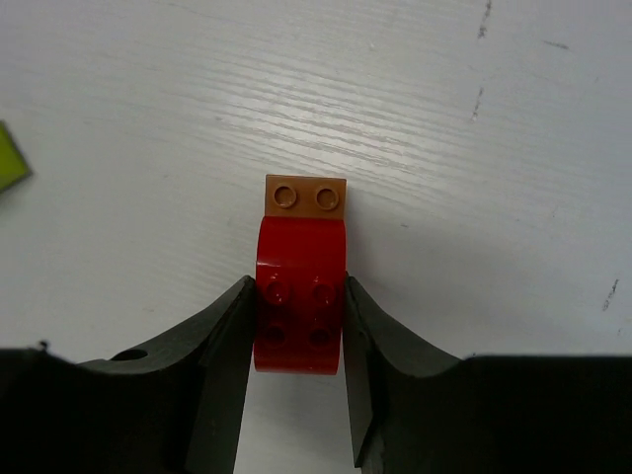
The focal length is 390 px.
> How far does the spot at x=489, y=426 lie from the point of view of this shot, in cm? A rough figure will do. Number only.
3
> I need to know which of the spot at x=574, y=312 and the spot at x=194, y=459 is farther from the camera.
spot at x=574, y=312
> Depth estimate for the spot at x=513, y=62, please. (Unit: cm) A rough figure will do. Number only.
16
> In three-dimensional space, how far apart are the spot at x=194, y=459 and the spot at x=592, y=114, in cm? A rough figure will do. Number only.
19
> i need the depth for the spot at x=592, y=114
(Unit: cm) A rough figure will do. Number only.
16
